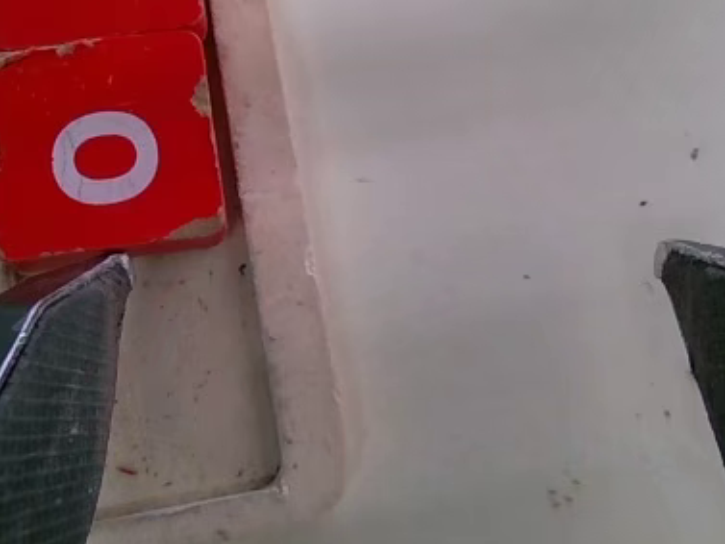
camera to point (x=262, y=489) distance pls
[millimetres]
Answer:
101 mm.
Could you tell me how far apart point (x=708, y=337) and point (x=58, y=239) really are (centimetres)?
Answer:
8.1 cm.
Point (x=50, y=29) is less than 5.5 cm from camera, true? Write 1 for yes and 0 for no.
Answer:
0
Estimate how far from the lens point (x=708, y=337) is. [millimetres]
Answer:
91 mm.
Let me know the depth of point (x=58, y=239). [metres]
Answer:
0.098 m.
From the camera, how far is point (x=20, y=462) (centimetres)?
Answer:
6.5 cm.
